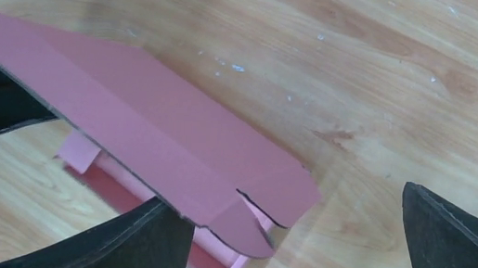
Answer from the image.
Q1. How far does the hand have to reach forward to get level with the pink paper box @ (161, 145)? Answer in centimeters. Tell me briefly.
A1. 1.1 cm from the fingertips.

